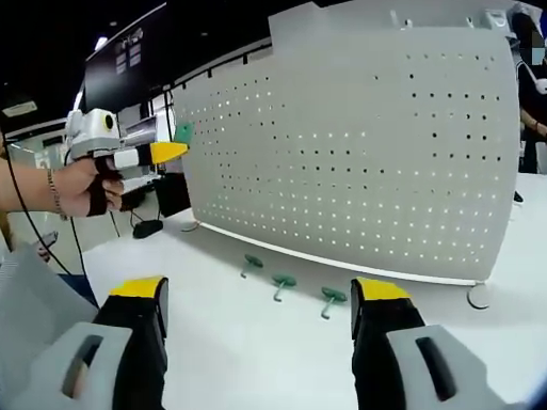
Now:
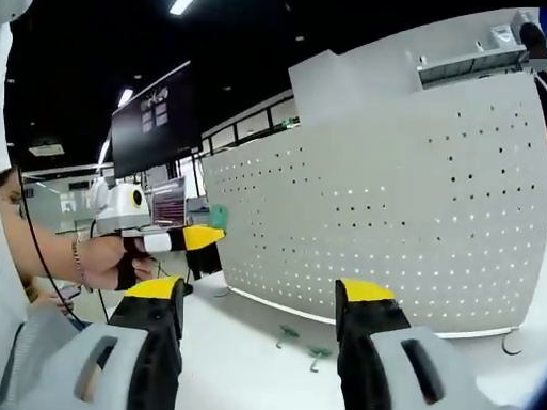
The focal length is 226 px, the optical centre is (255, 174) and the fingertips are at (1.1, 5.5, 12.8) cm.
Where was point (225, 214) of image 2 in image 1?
[189, 130]
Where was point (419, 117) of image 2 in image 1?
[393, 57]
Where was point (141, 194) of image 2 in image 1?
[112, 119]
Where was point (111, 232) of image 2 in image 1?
[84, 155]
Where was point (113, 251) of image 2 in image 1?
[86, 174]
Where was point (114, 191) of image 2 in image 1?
[87, 117]
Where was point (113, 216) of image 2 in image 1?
[86, 139]
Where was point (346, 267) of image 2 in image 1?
[308, 209]
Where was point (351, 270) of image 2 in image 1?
[314, 213]
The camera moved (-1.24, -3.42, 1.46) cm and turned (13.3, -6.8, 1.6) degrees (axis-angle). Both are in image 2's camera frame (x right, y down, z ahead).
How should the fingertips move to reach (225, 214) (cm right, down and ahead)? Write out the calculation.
Match in image 1: (189, 130)
Lens distortion: too large to triangulate
Estimated depth ≈ 27.6 cm
Right of the camera = (x - centre x) · depth / focal length = (225 - 255) · 27.6 / 226 = -3.7 cm
Down from the camera = (y - centre y) · depth / focal length = (214 - 174) · 27.6 / 226 = 4.9 cm
From the fingertips = (right, down, depth) - fingertips = (-3.7, 4.9, 27.6) - (1.1, 5.5, 12.8) = (-4.8, -0.6, 14.8) cm
Between the fingers? no
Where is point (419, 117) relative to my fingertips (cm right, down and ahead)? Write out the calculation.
Match in image 1: (393, 57)
Lens distortion: too large to triangulate
Estimated depth ≈ 22.7 cm
Right of the camera ≈ 21.0 cm
Down from the camera ≈ -7.3 cm
From the fingertips = (right, down, depth) - fingertips = (21.0, -7.3, 22.7) - (1.1, 5.5, 12.8) = (19.9, -12.8, 9.9) cm
Between the fingers? no
